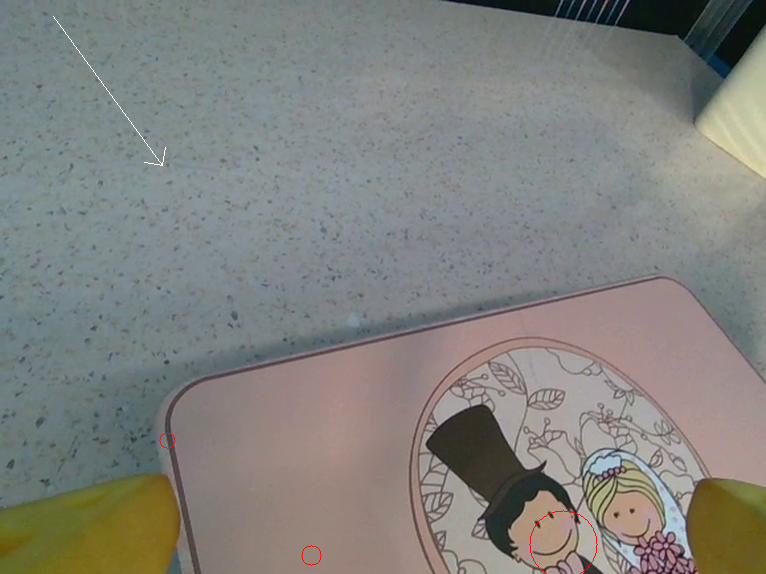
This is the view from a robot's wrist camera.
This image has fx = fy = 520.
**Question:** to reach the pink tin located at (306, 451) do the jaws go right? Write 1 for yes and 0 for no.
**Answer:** 0

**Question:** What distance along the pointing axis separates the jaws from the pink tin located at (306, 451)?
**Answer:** Moving straight along its axis, the tool tip reaches the level of the pink tin located at (306, 451) after 50 millimetres.

